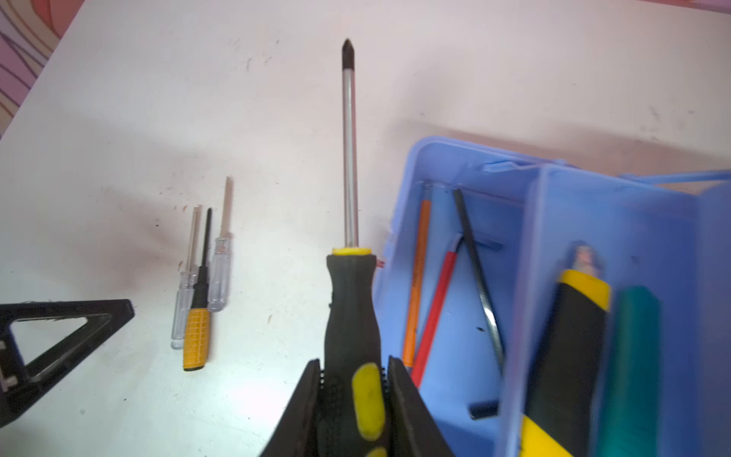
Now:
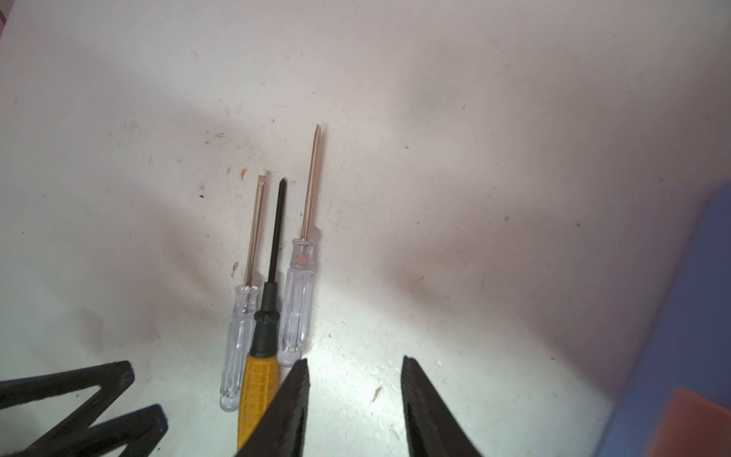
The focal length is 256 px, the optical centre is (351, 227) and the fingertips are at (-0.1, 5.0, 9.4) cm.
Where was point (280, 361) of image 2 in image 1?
[209, 309]
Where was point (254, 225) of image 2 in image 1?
[191, 237]
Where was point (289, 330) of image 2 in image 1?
[214, 292]
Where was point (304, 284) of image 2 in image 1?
[223, 263]
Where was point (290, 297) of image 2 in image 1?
[214, 271]
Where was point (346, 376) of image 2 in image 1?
[250, 312]
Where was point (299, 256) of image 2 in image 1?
[219, 247]
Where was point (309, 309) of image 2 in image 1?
[227, 278]
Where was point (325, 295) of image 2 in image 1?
[237, 270]
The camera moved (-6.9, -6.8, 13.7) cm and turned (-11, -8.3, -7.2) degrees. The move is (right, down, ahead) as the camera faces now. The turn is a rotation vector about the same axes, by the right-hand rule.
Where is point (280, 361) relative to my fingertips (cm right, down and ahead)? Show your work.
Match in image 1: (209, 309)
Lens distortion: small
With the camera's turn undone = (209, 309) rotated by (11, 8.3, 7.2) degrees = (253, 240)
Shift in y = 240 - 361 = -121 px
Pixels from centre = 240 - 227 = 13 px
Depth = (focal length * move down - pixels from centre * move ahead) / shift = (256 * (-6.8) - 13 * 13.7) / (-121) = (-1740.8 - 178.1) / (-121) = -1918.9 / (-121) = 15.9 cm
Right of the camera ~ -4.4 cm
Down from the camera ~ 7.8 cm
Offset = (right, down, depth) - fingertips = (-4.4, 7.8, 15.9) - (-0.1, 5.0, 9.4) = (-4.3, 2.8, 6.5) cm
Between the fingers? no
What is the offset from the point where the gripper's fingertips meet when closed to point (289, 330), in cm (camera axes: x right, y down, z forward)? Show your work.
Match in image 1: (214, 292)
Lens distortion: small
With the camera's turn undone = (214, 292) rotated by (11, 8.3, 7.2) degrees = (258, 225)
Shift in y = 225 - 330 = -105 px
Pixels from centre = 225 - 227 = -2 px
Depth = (focal length * move down - pixels from centre * move ahead) / shift = (256 * (-6.8) - (-2) * 13.7) / (-105) = (-1740.8 - (-27.4)) / (-105) = -1713.4 / (-105) = 16.3 cm
Right of the camera ~ -3.9 cm
Down from the camera ~ 6.1 cm
Offset = (right, down, depth) - fingertips = (-3.9, 6.1, 16.3) - (-0.1, 5.0, 9.4) = (-3.8, 1.1, 6.9) cm
Between the fingers? no
